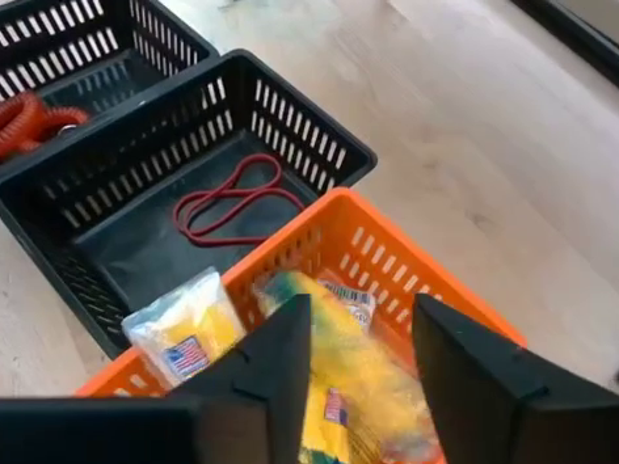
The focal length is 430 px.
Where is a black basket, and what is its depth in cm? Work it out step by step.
Position in the image: (85, 205)
Endpoints: (46, 275), (298, 91)
Span in pixels = sqrt((298 - 46)^2 + (275 - 91)^2) = 312 px
Actual span: about 15.4 cm
Distance = focal length * actual span / span in pixels = 430 * 15.4 / 312 = 21.2 cm
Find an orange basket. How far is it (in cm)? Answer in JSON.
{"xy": [341, 240], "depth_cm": 22.0}
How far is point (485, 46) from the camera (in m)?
0.36
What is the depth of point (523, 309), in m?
0.25
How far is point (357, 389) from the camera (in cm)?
17.5
